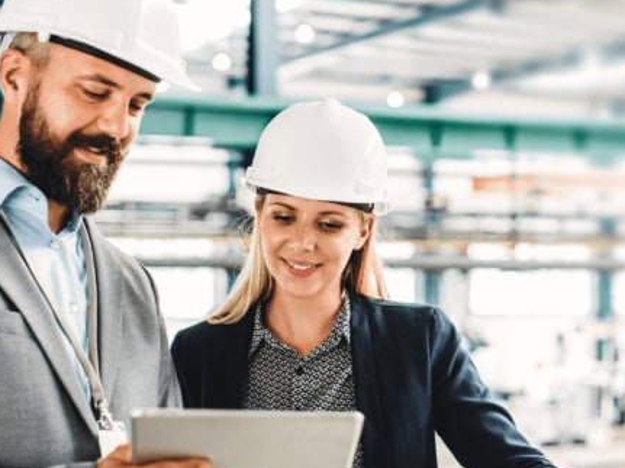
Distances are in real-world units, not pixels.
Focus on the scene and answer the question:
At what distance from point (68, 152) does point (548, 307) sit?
19987mm

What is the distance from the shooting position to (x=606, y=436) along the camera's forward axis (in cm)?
1263

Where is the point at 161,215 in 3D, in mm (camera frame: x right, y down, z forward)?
(-1636, -204, 11453)

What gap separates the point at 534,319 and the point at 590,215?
432 centimetres

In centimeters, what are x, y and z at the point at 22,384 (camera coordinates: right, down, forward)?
(-47, 24, 169)

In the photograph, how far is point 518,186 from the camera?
37.1 feet

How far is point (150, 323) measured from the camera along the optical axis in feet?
6.85

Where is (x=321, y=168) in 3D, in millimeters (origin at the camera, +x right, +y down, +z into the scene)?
(22, -166, 2713)

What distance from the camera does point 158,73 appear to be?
1928 millimetres

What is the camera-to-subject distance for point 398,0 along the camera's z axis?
12.4 m

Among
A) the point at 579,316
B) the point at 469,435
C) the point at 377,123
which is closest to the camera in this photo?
the point at 469,435

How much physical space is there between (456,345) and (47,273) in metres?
1.18

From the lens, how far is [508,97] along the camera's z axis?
1825 centimetres

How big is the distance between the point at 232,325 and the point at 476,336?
1071cm

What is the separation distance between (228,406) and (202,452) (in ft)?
3.30

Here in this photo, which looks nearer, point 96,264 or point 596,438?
point 96,264

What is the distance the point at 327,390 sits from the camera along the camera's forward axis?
8.51ft

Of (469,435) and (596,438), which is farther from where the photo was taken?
(596,438)

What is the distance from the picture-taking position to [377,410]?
2.51 m

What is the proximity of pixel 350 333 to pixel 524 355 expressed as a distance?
447 inches

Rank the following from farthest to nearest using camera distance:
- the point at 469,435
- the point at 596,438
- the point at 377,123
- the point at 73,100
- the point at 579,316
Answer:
the point at 579,316 → the point at 596,438 → the point at 377,123 → the point at 469,435 → the point at 73,100

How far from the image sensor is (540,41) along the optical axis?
15.1 meters

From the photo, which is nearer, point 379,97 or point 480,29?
point 480,29
